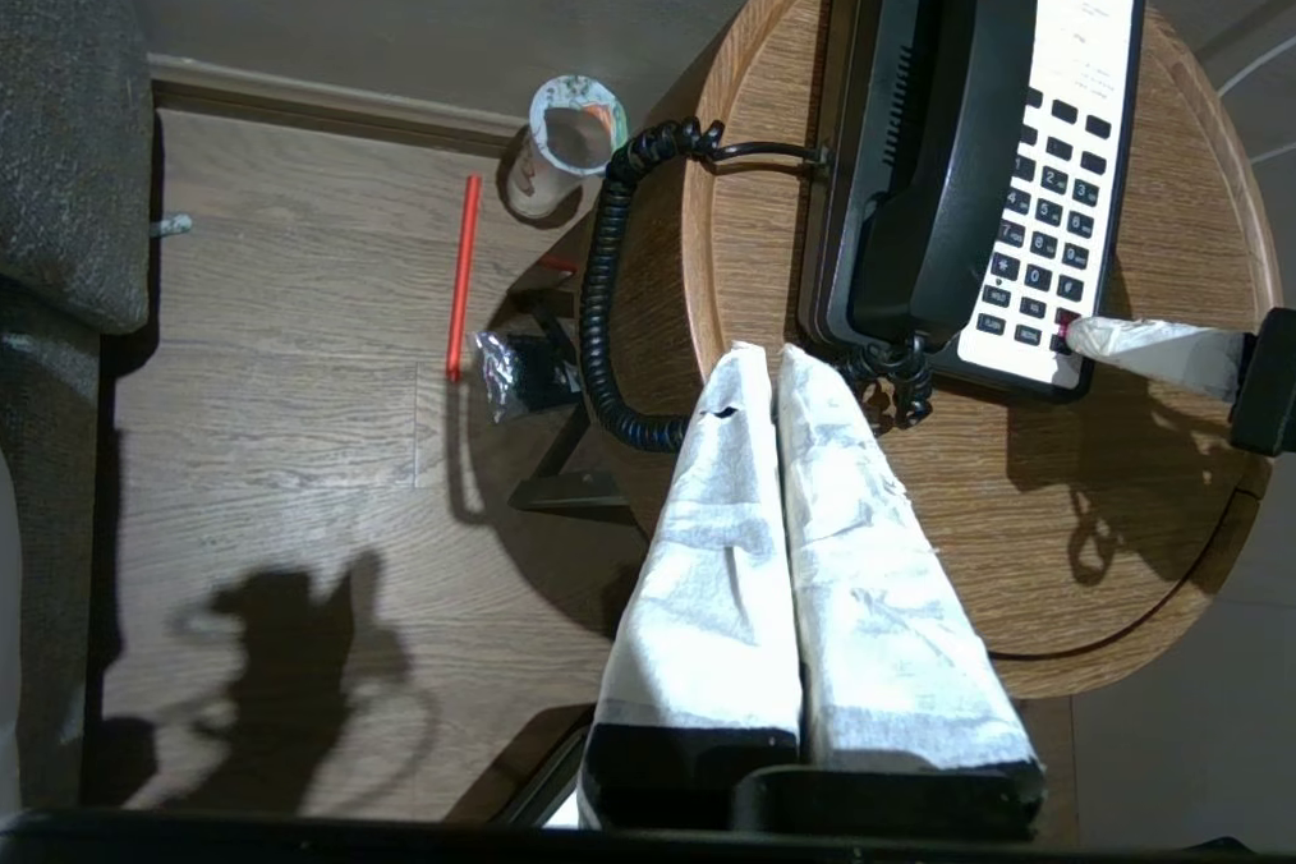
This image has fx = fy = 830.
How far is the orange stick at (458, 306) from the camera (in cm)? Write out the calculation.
True size ≈ 23.3 cm
Edges: (451, 381), (473, 175)
Size in the image = √((473 - 451)² + (381 - 175)²) = 207 px
Distance = focal length · true size / size in the image = 830 · 23.3 / 207 = 93.4 cm
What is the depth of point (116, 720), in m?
0.736
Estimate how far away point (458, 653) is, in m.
0.862
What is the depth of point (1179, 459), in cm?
45.5
